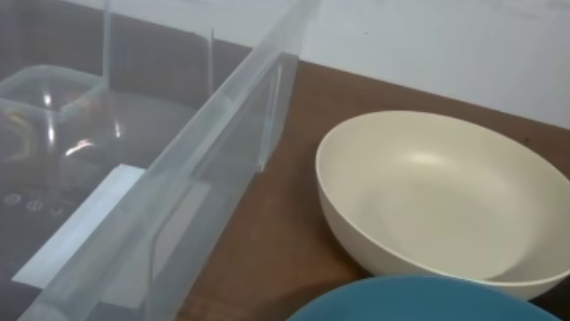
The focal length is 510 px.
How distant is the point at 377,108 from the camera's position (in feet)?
1.79

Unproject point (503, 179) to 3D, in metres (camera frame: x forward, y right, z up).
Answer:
(0.419, 0.190, -0.016)

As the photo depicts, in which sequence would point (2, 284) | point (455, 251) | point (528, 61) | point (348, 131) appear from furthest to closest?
point (528, 61) > point (348, 131) > point (455, 251) > point (2, 284)

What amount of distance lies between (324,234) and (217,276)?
0.284 feet

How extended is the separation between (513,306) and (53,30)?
0.45 m

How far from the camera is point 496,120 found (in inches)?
21.89

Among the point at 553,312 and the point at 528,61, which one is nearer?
the point at 553,312

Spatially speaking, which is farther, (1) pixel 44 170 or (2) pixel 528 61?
(2) pixel 528 61

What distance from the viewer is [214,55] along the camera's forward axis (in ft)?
1.52

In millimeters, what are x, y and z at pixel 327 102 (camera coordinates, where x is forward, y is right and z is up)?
(546, 48, 62)

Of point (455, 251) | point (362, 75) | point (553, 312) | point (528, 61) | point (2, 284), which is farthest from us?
point (362, 75)

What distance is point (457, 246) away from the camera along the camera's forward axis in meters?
0.37

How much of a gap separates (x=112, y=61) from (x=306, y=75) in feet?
0.68

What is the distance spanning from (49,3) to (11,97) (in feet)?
0.30

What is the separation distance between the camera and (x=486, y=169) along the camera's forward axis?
42.9cm

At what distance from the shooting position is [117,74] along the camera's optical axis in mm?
495

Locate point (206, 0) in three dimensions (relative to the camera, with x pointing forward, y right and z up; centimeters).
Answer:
(44.2, -6.4, 13.3)

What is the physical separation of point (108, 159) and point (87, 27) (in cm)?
14.9

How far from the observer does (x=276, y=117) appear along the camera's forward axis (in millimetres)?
394

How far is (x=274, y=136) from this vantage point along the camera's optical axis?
416 mm

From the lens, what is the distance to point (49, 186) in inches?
14.58

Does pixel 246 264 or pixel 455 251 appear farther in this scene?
pixel 455 251

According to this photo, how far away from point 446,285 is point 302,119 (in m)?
0.27
